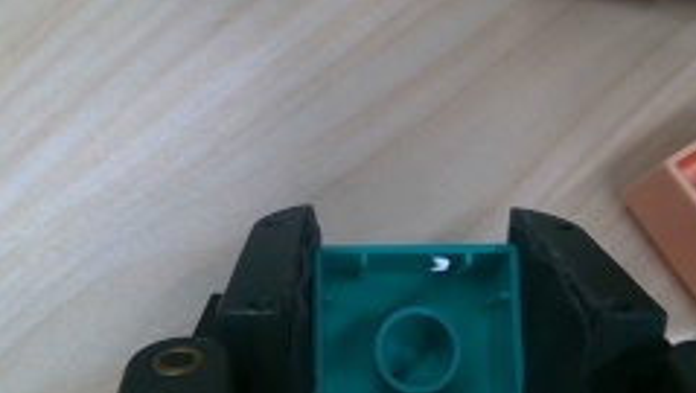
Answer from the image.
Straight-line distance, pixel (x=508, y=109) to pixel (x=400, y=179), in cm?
2.7 cm

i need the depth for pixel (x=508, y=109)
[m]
0.133 m

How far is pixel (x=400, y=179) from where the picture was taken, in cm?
12.9 cm

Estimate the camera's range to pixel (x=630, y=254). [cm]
12.4 cm

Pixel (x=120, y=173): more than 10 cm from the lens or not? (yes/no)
yes

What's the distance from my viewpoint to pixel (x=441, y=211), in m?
0.127 m

